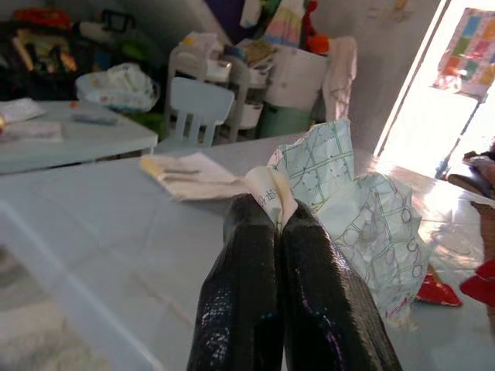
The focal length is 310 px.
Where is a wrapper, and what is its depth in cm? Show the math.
Location: (347, 209)
Opposite edges: (307, 133), (420, 285)
Size in the image = √((420 - 307)² + (285 - 133)²) = 189 px
Physical size ≈ 8.5 cm
Depth = focal length · physical size / size in the image = 310 · 8.5 / 189 = 13.9 cm
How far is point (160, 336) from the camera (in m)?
0.185
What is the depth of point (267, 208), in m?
0.086
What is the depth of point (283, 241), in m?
0.074
